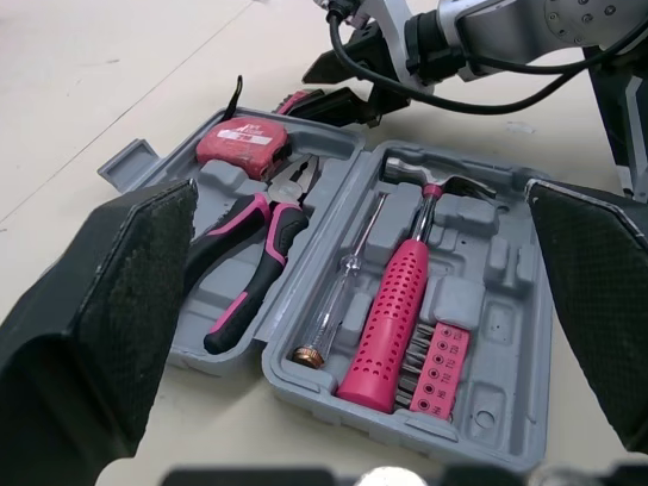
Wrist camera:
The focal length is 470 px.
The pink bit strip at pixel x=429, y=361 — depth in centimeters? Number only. 20.3
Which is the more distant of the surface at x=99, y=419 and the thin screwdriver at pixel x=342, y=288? thin screwdriver at pixel x=342, y=288
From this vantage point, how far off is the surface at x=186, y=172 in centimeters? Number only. 32.3
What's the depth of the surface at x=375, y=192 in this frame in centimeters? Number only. 30.2
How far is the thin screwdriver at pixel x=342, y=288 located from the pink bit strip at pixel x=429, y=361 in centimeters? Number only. 5.8
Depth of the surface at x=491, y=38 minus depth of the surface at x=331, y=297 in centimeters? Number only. 4.7
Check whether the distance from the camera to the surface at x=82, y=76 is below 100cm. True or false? true
